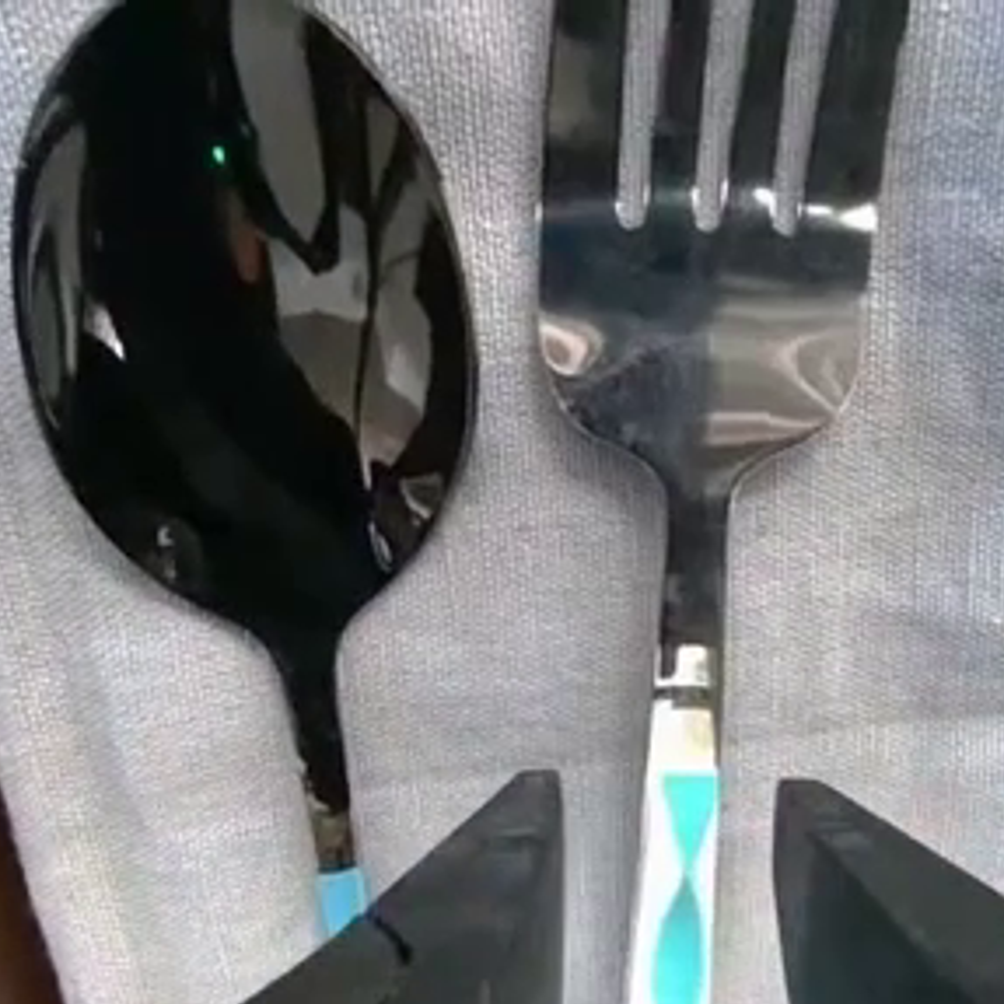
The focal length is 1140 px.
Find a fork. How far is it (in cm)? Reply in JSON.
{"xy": [708, 204], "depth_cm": 8.8}
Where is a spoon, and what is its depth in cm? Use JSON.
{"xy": [236, 250], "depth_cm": 8.4}
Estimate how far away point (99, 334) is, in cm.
8.6
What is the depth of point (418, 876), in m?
0.082
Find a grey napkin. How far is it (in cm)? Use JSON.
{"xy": [981, 543], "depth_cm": 10.6}
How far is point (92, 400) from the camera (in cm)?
8.9
